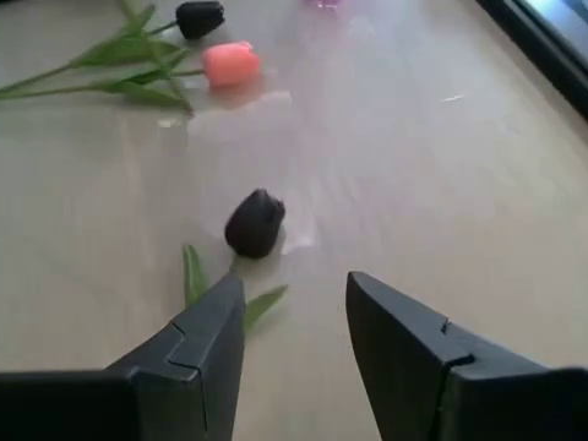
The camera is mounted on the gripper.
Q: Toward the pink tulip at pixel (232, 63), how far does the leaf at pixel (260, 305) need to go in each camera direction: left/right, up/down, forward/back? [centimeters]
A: 2.5 centimeters left, 18.9 centimeters up, 7.9 centimeters forward
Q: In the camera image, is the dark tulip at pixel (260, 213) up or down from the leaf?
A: up
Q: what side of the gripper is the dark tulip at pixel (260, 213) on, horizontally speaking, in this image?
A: left
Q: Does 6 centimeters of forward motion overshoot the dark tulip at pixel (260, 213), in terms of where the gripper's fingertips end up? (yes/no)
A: no
